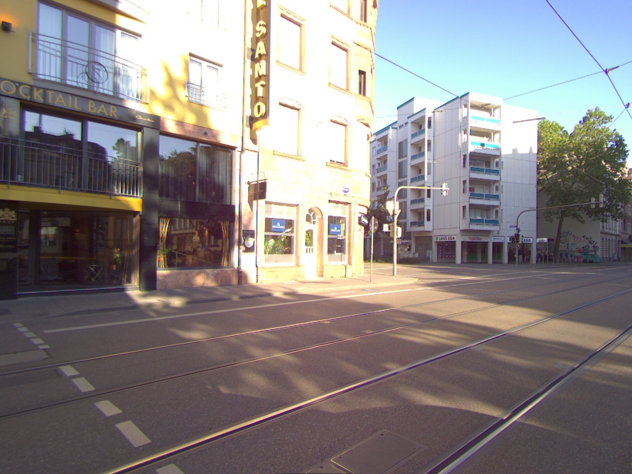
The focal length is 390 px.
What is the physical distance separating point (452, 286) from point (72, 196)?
41.5 feet

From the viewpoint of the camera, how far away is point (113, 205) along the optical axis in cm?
1130

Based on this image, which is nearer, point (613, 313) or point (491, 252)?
point (613, 313)

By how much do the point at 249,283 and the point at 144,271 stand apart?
3.42m

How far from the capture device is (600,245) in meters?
58.0

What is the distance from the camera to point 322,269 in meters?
17.7

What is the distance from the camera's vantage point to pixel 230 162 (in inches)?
578

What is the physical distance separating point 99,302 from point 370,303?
6.61 meters

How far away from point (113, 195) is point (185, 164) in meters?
2.85

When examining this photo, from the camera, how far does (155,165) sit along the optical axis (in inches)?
503

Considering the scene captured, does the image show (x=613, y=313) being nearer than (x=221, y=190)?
Yes

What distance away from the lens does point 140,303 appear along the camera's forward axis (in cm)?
968

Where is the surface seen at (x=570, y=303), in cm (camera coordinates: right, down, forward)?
(687, 172, 1049)

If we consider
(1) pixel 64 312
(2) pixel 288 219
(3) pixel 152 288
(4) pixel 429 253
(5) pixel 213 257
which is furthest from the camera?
(4) pixel 429 253

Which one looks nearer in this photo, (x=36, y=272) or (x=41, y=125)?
(x=41, y=125)

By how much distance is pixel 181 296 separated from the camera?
10630 millimetres

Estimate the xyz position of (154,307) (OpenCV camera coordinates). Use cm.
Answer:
(-386, 163, 929)

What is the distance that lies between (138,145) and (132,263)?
3575 millimetres

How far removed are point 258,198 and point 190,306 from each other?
657cm

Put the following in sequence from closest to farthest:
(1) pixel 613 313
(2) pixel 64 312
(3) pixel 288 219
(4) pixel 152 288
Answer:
(2) pixel 64 312 < (1) pixel 613 313 < (4) pixel 152 288 < (3) pixel 288 219

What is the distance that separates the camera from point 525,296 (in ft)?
38.8

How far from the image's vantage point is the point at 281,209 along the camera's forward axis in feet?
54.0

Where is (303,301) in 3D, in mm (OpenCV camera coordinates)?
(-348, 1648, 10232)
